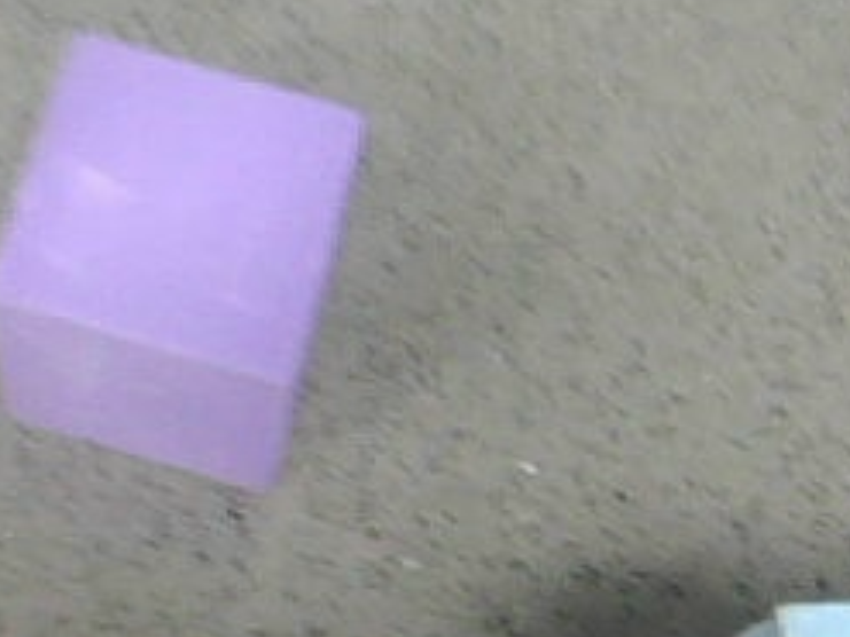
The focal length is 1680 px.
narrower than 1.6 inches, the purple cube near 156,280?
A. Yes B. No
B
